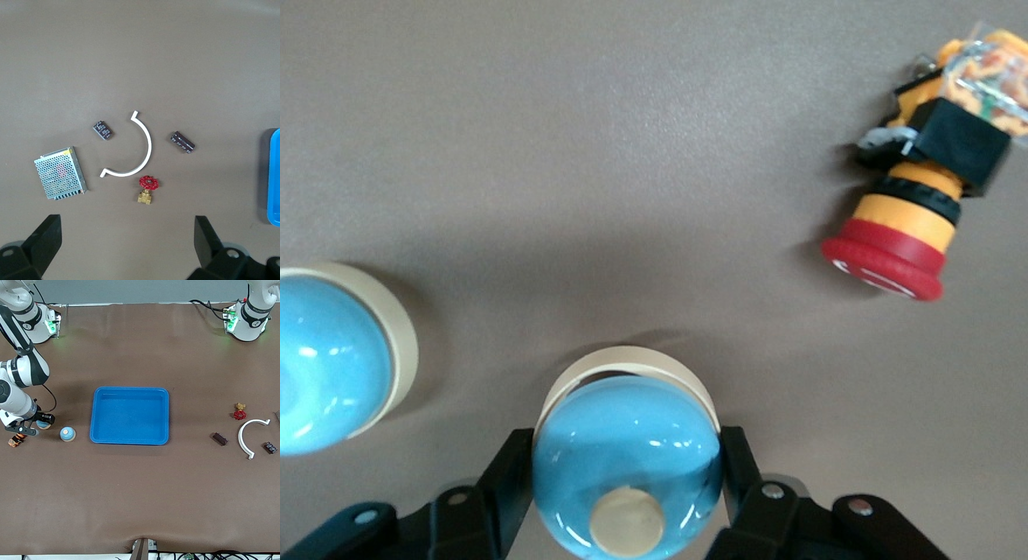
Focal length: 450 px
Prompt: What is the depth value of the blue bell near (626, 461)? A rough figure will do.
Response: Approximately 12 cm.

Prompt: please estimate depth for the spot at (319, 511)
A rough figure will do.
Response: 18 cm, roughly.

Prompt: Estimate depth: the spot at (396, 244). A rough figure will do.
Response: Roughly 16 cm from the viewpoint.

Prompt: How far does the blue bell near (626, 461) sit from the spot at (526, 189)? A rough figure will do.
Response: 10 cm or so.

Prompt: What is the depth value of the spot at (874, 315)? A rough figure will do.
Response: 17 cm, roughly.

